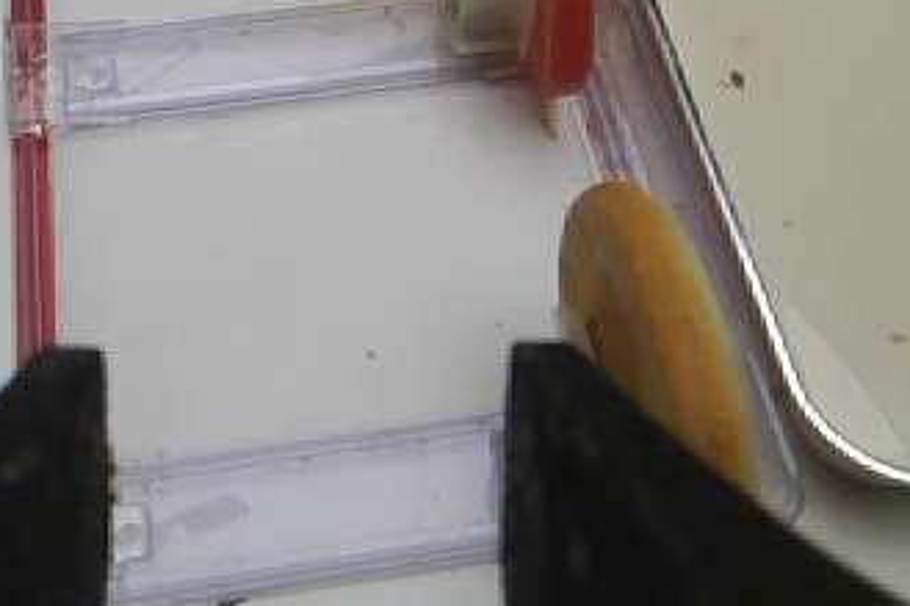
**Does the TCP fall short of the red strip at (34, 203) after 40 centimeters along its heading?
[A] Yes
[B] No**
[B]

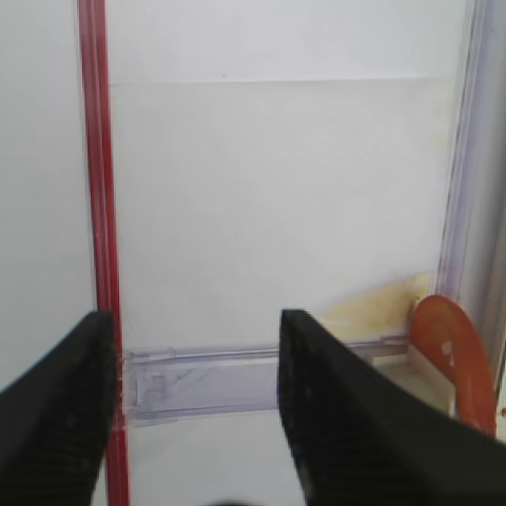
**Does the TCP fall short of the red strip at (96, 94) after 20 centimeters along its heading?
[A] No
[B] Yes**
[A]

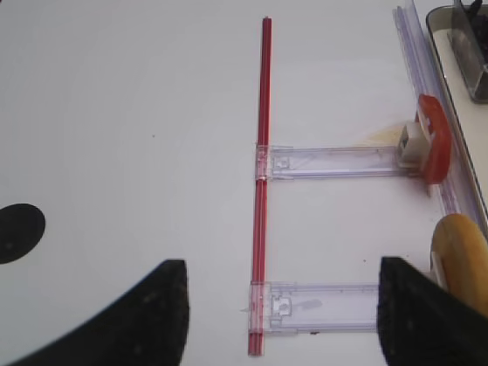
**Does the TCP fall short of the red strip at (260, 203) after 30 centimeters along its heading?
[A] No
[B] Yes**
[A]

